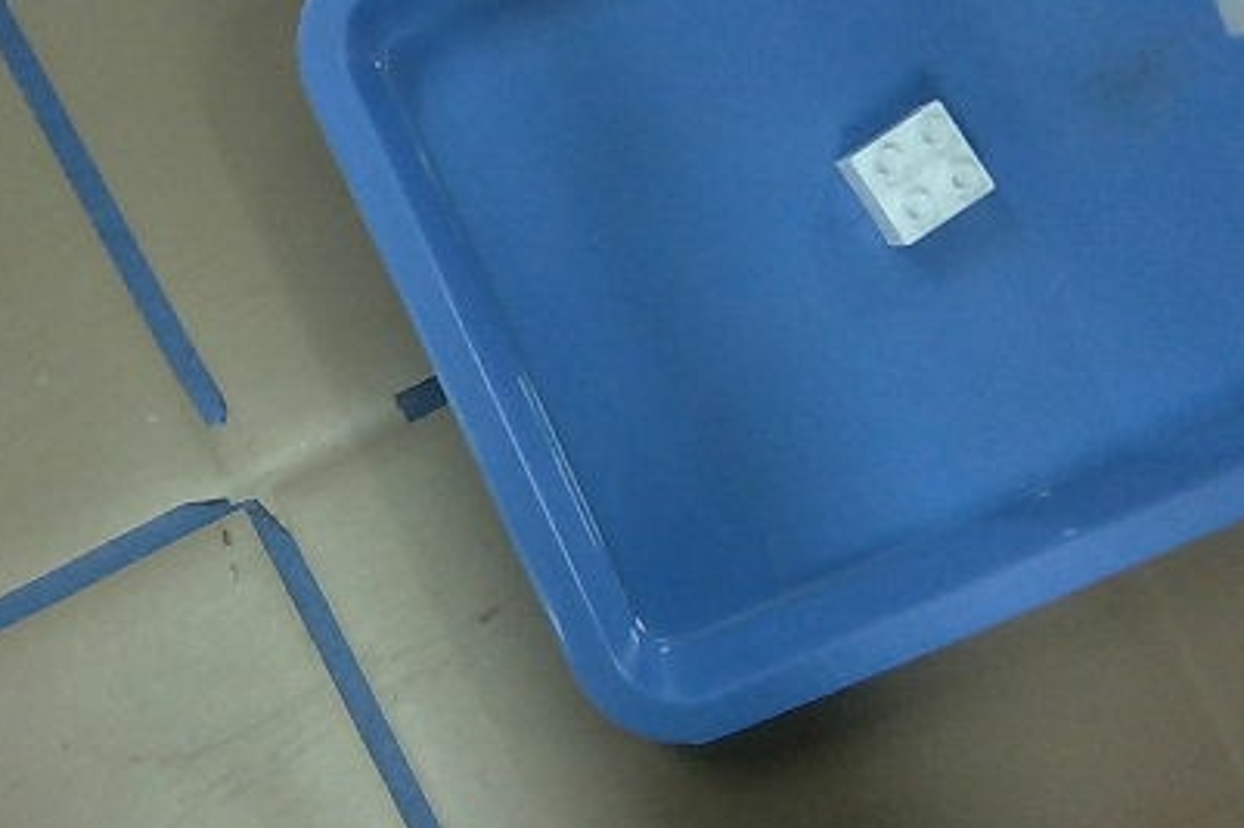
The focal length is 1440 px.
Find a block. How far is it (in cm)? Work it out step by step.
Location: (916, 175)
Opposite edges: (867, 208), (966, 142)
Span in pixels = √((966 − 867)² + (208 − 142)²) = 119 px
True span ≈ 3.5 cm
Depth = focal length × true span / span in pixels = 1440 × 3.5 / 119 = 42.4 cm
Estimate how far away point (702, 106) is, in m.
0.459
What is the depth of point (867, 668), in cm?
44.1
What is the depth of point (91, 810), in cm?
48.7
